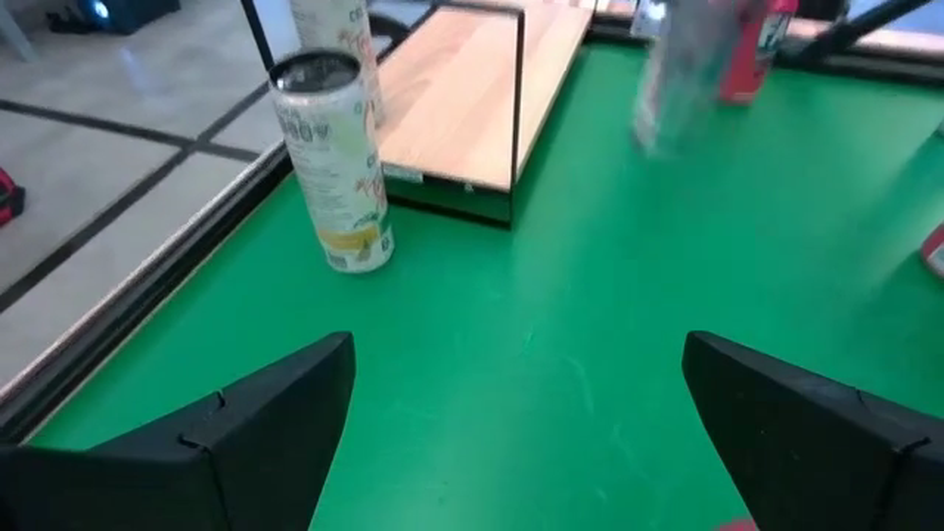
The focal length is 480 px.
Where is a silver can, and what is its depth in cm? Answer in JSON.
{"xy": [316, 78], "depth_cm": 27.8}
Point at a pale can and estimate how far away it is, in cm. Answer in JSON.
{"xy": [332, 24], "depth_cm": 34.6}
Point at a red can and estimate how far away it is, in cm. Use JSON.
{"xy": [764, 30], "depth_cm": 48.1}
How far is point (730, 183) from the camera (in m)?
0.455
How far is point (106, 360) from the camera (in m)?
0.324
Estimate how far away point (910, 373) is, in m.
0.320
